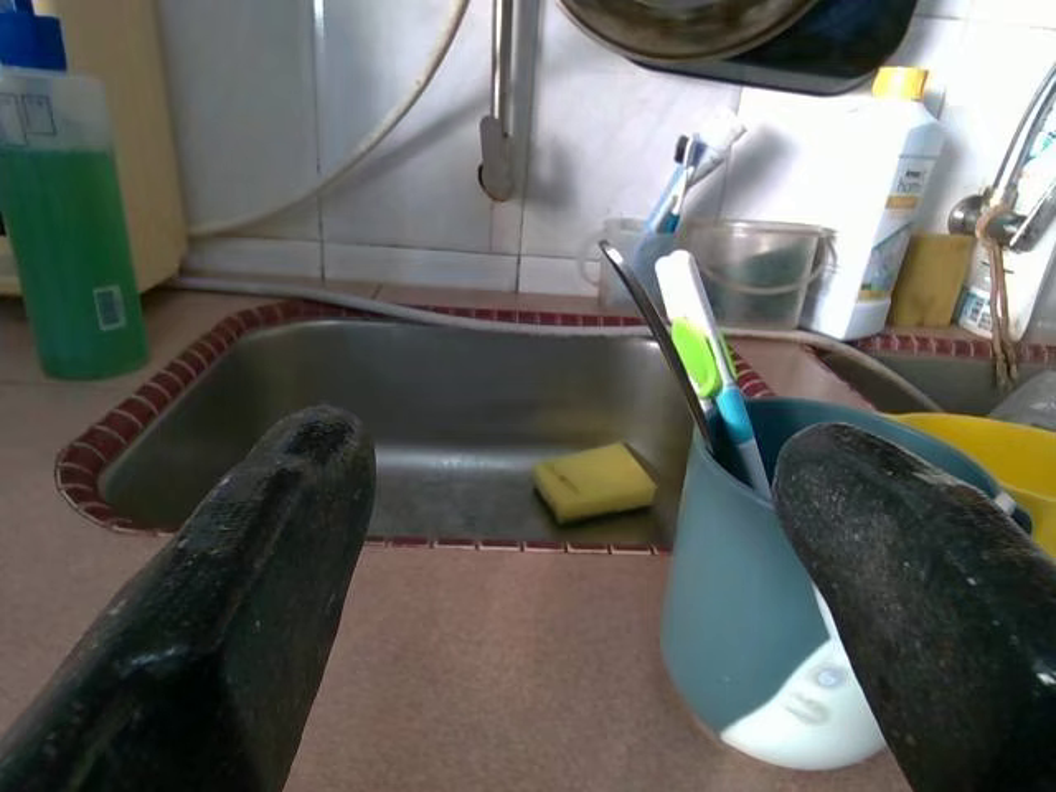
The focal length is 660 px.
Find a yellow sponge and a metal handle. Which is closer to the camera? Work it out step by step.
Yellow sponge: at (594, 479), depth: about 59.0 cm
Metal handle: at (665, 342), depth: about 20.5 cm
Comparison: 20.5 < 59.0
Closer to the camera: metal handle
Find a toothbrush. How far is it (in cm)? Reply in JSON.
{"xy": [702, 353], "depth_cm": 20.1}
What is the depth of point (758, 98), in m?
0.60
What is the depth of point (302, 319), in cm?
56.4
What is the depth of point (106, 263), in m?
0.39
